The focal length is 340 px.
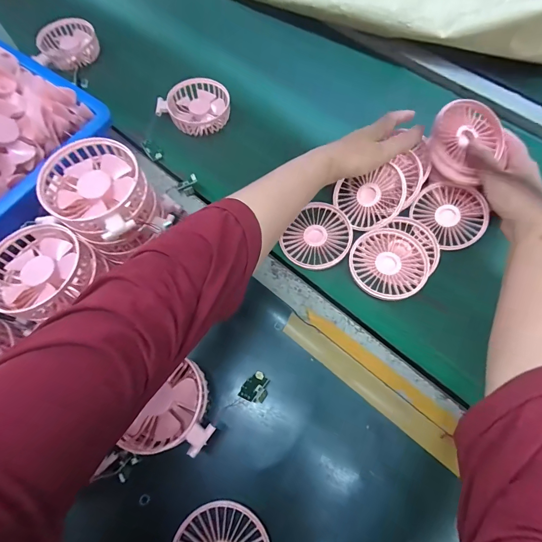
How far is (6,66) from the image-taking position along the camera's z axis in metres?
0.398

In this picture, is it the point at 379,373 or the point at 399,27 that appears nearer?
the point at 379,373

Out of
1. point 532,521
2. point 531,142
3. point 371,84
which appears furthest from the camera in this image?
point 371,84

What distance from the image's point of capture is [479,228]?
1.336 ft

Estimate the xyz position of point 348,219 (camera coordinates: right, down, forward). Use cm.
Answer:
(9.7, -6.5, 42.2)

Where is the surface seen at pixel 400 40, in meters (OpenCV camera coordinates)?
(0.207, -0.370, 0.538)

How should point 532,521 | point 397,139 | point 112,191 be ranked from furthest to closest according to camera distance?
point 397,139
point 112,191
point 532,521

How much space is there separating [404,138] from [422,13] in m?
0.293

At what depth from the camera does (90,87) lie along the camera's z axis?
552mm

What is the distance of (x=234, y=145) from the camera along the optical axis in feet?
1.788

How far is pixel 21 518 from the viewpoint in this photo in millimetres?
142

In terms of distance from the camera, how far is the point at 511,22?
1.531 feet

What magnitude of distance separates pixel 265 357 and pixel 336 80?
19.64 inches

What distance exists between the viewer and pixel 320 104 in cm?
60.0

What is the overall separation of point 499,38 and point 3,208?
0.687 meters

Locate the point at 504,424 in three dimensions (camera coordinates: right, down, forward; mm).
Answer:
(173, 113, 249)

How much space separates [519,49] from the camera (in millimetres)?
490

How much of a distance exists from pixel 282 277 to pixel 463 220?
235 millimetres

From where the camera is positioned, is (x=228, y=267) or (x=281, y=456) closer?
(x=228, y=267)

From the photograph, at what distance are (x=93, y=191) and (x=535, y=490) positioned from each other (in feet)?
1.351

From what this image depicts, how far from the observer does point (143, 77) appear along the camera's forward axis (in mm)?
600

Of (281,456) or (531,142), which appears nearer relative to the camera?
(281,456)

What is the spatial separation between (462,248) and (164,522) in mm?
445
